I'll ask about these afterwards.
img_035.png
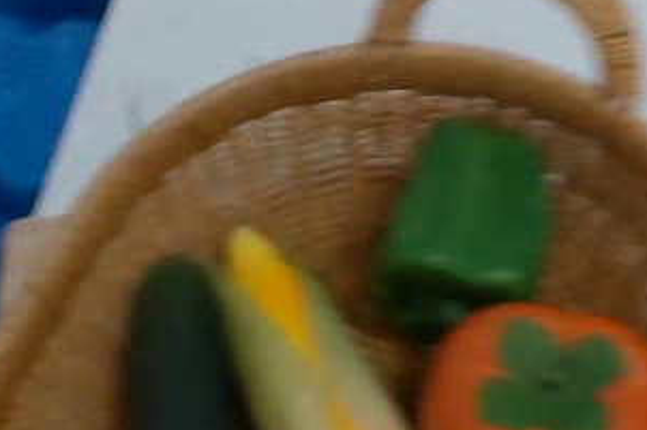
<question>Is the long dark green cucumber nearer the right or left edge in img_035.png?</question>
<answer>left</answer>
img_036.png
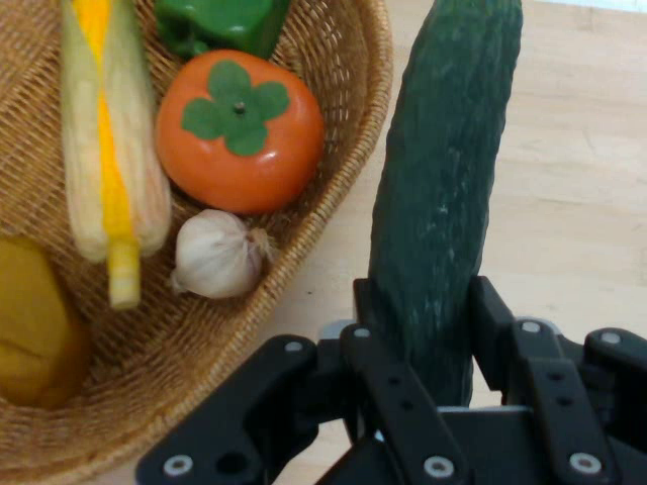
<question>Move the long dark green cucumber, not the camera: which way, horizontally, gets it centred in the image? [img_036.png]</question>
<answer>left</answer>
